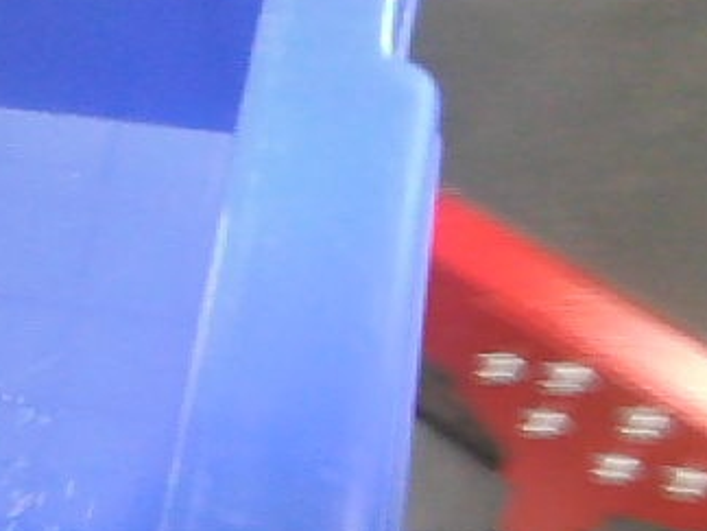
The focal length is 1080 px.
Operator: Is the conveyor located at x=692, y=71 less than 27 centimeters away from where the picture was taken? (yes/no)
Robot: no
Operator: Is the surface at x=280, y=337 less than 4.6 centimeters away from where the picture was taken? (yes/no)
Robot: no
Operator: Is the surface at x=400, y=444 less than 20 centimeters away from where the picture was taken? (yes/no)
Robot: yes
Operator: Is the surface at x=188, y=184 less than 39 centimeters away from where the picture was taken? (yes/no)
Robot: yes
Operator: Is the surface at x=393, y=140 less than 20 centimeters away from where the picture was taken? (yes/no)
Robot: yes
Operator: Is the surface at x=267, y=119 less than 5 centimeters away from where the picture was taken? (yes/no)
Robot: no
